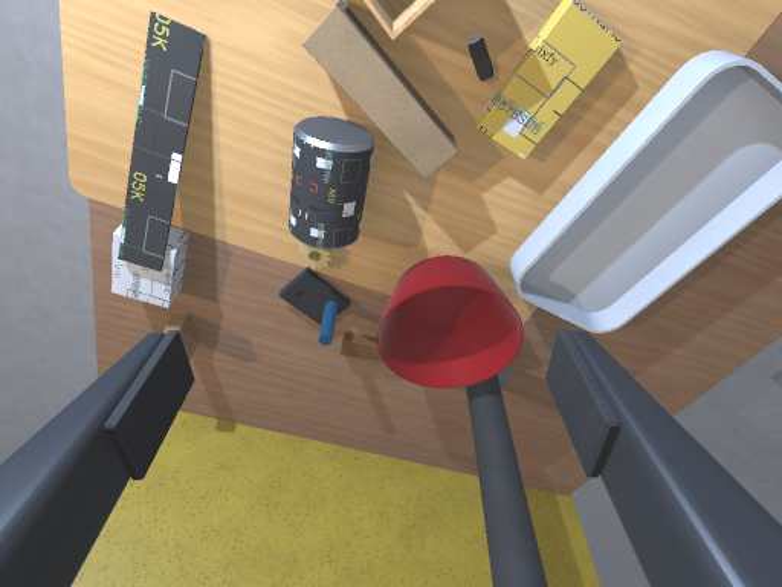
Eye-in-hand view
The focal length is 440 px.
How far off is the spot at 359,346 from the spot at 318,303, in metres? 0.09 meters.
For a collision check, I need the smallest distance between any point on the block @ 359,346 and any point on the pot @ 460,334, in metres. 0.03 meters.
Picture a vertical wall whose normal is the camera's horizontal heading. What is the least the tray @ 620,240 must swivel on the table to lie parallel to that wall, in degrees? 60 degrees.
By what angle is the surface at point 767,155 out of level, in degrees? 0 degrees.
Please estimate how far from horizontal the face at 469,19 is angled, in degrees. 0 degrees.
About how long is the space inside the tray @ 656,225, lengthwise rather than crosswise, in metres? 0.28 meters.
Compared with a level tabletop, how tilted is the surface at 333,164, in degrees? 7 degrees.
